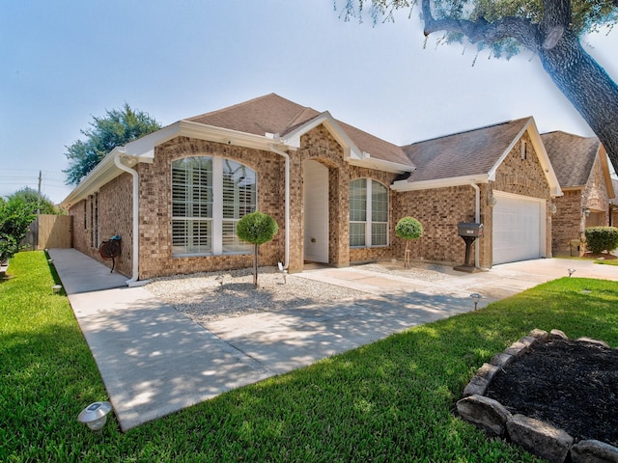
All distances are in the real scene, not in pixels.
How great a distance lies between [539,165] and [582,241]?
6.20 meters

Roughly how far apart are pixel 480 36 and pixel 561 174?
1753 cm

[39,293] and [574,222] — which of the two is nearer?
[39,293]

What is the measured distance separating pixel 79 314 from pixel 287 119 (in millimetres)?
8740

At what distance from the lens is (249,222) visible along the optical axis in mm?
7332

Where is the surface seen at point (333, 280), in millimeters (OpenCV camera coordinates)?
(686, 1359, 8703)

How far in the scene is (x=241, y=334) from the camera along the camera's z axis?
4.45 metres

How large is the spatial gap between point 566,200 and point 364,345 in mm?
19487

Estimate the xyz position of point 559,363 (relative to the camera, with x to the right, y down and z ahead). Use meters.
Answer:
(2.67, 1.41, 3.33)

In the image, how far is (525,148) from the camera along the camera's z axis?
13.1m

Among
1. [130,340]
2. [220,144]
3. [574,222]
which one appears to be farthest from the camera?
[574,222]

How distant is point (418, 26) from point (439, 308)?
6054 mm

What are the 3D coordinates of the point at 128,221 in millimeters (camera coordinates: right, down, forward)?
(-4825, -272, 8367)

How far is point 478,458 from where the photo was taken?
81.8 inches

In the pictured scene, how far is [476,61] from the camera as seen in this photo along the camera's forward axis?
22.6ft

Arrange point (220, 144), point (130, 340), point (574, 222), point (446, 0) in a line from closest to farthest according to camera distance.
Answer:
point (130, 340) < point (446, 0) < point (220, 144) < point (574, 222)

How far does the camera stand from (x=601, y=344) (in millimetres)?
3770

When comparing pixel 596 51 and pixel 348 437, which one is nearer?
pixel 348 437

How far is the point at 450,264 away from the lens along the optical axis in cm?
1160

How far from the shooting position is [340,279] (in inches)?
350

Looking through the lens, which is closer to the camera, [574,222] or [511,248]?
[511,248]

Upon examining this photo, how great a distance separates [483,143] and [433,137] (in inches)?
143

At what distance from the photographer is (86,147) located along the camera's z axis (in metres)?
28.8
